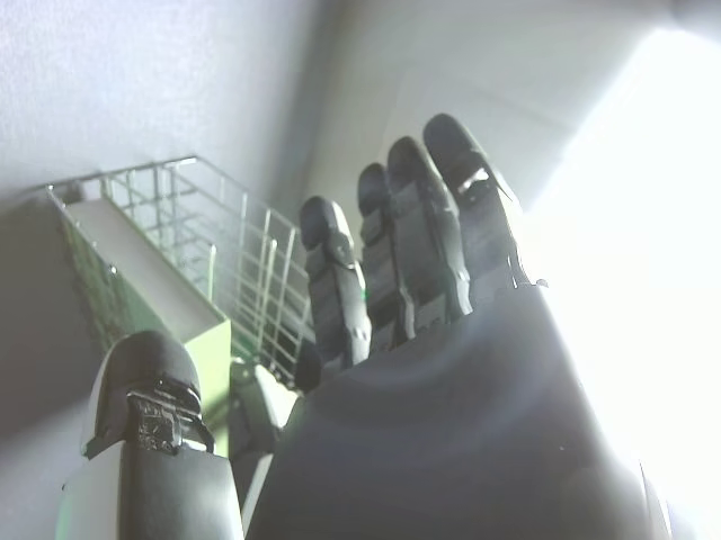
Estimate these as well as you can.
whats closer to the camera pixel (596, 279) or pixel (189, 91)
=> pixel (189, 91)
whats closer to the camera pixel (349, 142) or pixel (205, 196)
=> pixel (205, 196)
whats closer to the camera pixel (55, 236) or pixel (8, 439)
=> pixel (55, 236)
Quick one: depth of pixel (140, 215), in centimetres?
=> 29.7cm
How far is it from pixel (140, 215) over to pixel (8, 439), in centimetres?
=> 22.4cm
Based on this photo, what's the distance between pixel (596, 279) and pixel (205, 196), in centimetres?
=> 40.4cm
